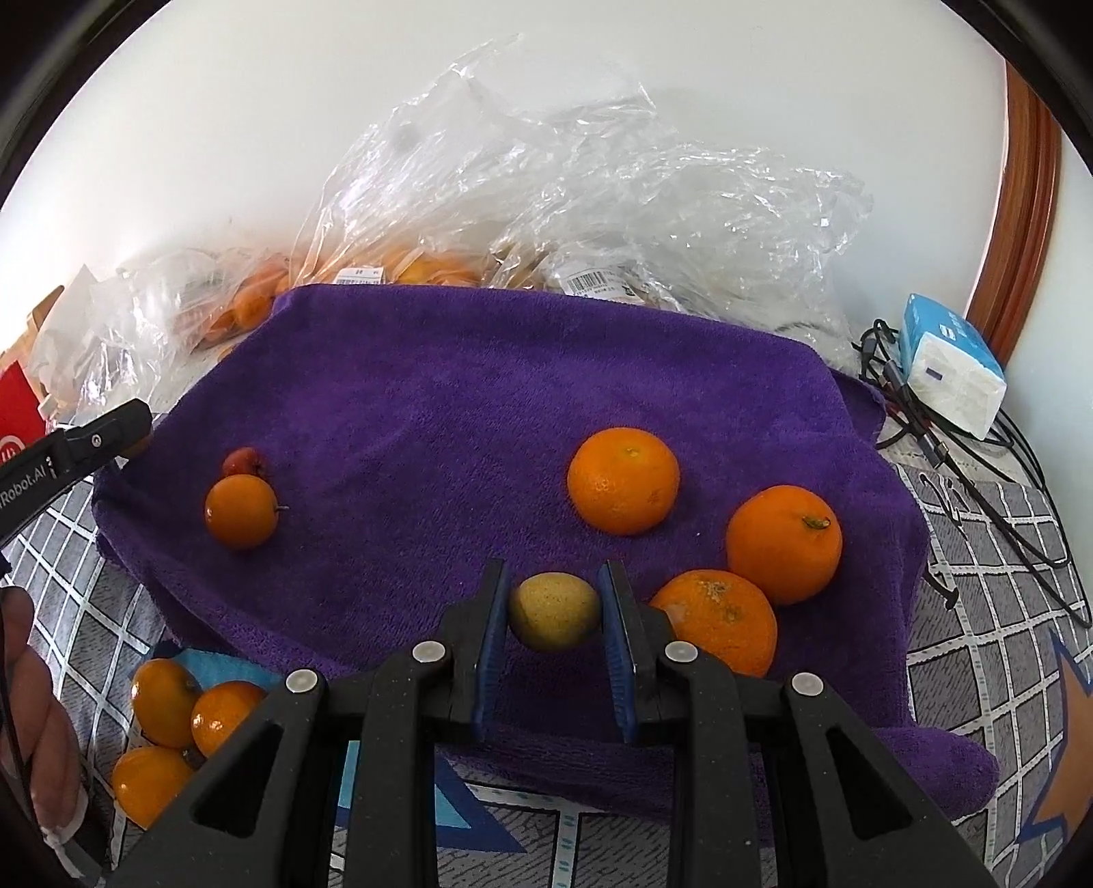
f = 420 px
A person faces the camera. To push the orange at pixel (624, 473) toward the small red fruit at pixel (244, 460), which way should they slide it, their left or right?
right

From the camera's view, does putting your hand on the left side of the orange at pixel (624, 473) and pushing move the orange at pixel (624, 473) toward the small red fruit at pixel (244, 460)?
no

